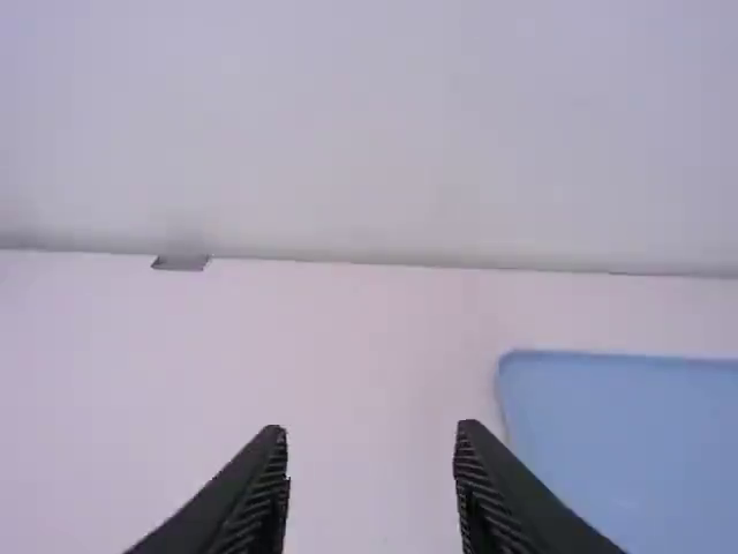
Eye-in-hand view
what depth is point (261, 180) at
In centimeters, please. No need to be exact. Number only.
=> 54
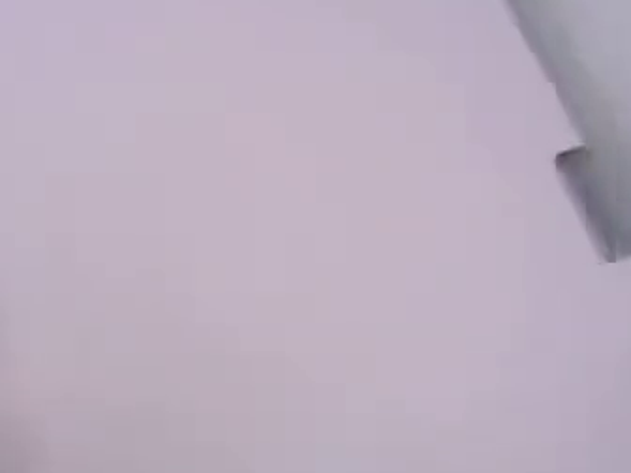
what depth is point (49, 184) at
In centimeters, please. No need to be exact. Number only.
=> 30
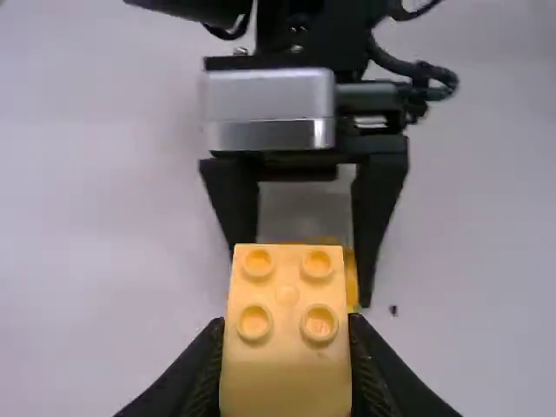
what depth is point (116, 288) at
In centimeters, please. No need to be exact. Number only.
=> 21
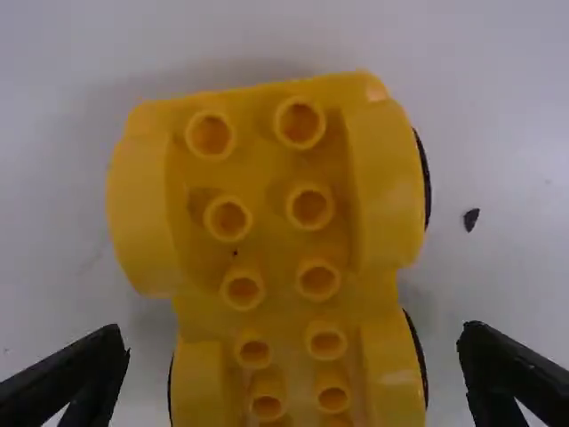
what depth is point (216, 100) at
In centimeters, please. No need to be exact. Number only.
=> 6
